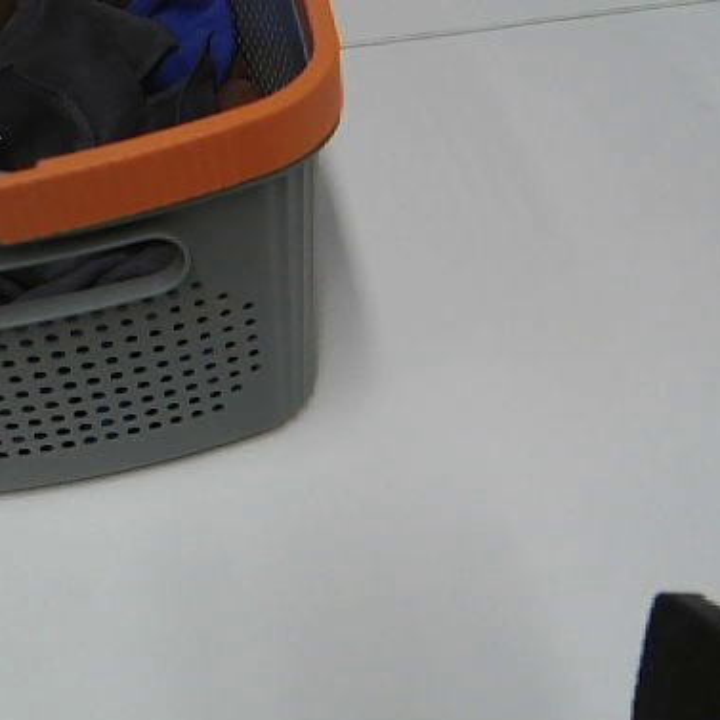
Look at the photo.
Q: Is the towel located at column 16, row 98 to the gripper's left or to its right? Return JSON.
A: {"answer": "left"}
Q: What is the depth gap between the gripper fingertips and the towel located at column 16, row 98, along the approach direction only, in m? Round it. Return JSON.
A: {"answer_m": 0.43}
